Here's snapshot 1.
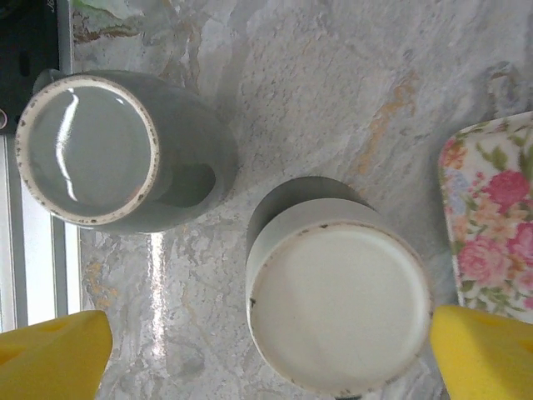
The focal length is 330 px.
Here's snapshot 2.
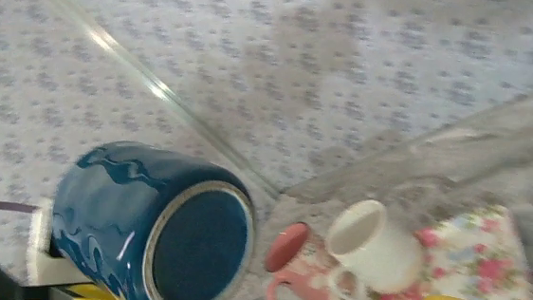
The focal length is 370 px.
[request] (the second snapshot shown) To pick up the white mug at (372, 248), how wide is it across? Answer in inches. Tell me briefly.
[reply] The width of the white mug at (372, 248) is 4.9 in.
